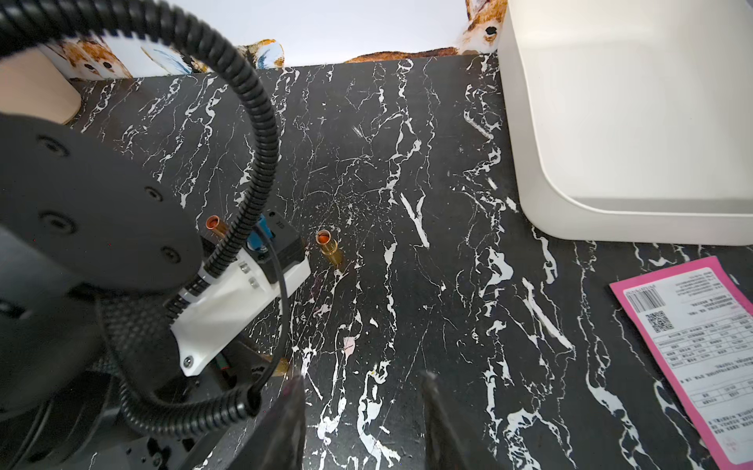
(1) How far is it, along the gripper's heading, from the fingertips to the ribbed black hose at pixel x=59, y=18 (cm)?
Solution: 0.7cm
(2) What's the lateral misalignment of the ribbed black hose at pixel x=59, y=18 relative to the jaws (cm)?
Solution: Left by 6.6cm
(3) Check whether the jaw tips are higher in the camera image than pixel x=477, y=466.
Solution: Yes
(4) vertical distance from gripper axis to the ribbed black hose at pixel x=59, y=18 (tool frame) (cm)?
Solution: Up by 10.2cm
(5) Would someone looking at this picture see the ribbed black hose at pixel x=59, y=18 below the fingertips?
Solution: No
